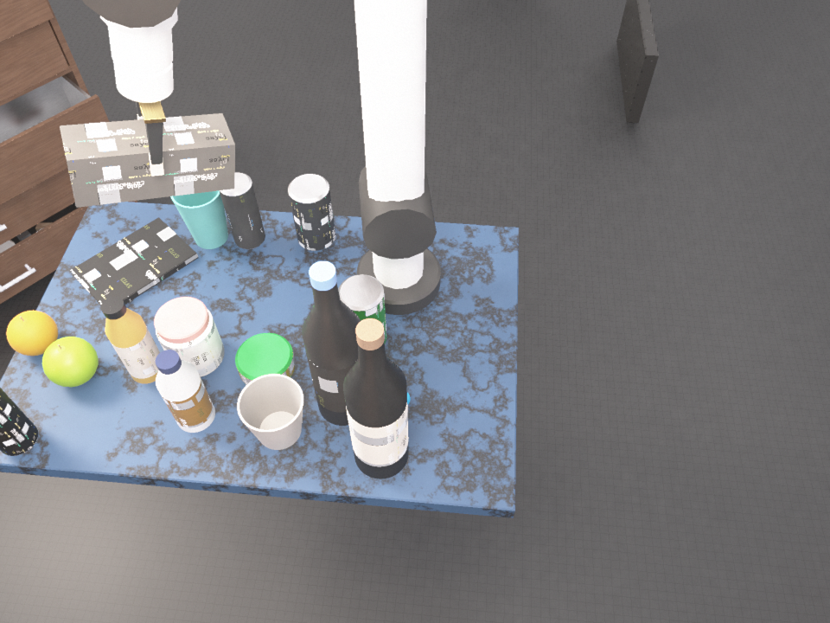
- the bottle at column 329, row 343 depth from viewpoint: 34.7 inches
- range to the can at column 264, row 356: 42.1 inches
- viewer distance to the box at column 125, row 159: 34.8 inches
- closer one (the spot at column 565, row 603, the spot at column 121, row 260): the spot at column 121, row 260
